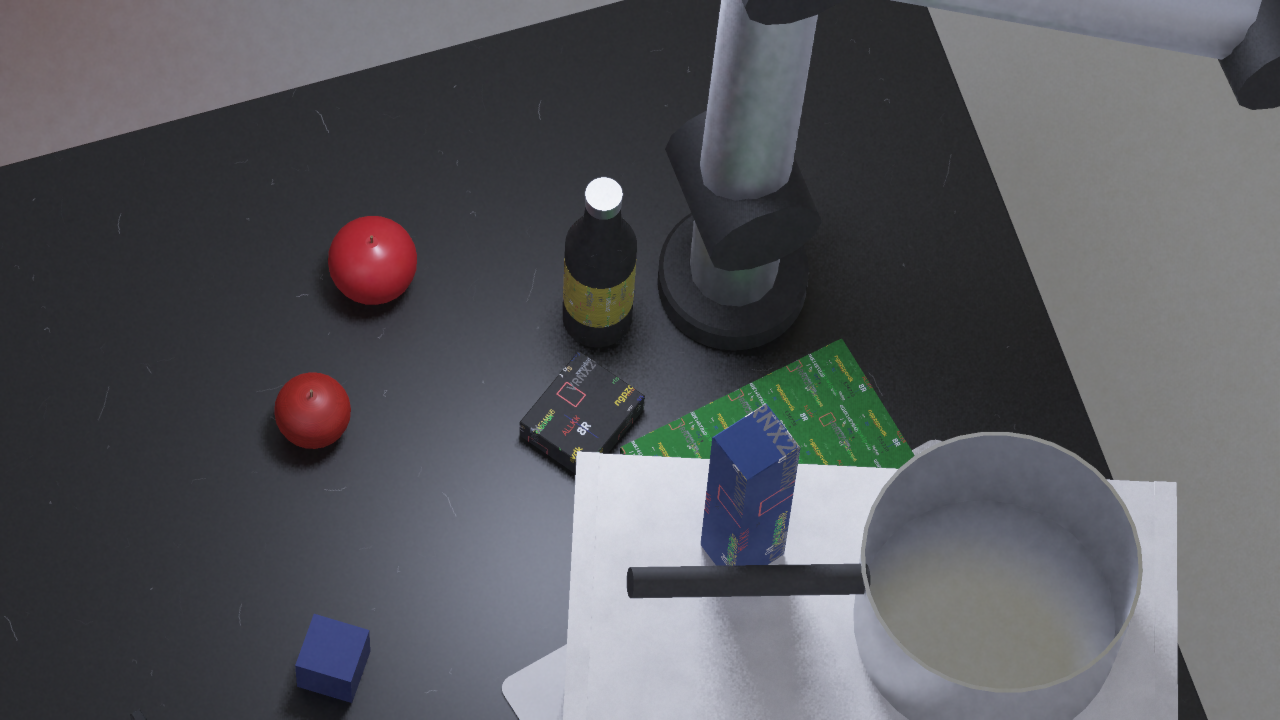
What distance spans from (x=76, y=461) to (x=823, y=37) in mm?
761

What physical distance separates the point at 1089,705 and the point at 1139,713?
1.44 inches

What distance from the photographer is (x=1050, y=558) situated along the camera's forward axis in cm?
353.6

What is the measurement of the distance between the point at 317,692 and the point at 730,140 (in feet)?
1.901

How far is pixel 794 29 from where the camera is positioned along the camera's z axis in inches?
144.92

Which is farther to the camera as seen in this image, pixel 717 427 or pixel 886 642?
pixel 717 427

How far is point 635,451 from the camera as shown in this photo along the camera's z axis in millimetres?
4060

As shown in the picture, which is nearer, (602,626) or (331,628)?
(602,626)

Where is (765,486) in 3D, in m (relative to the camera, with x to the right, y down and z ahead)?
(0.088, 0.089, 3.380)

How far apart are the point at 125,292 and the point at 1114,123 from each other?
53.34 inches

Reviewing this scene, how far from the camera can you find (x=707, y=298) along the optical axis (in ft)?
13.490

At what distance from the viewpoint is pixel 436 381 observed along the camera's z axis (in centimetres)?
410.9

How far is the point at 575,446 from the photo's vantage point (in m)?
4.056

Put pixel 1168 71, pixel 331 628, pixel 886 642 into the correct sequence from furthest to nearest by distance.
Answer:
pixel 1168 71 > pixel 331 628 > pixel 886 642

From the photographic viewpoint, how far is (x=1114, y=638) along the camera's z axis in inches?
133.51

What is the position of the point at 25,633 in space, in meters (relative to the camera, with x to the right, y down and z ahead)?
(-0.509, 0.227, 4.001)

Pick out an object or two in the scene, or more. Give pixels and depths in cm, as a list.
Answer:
- block (332, 658): 394.9 cm
- pot (971, 581): 352.6 cm

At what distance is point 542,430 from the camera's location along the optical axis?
406.2 centimetres
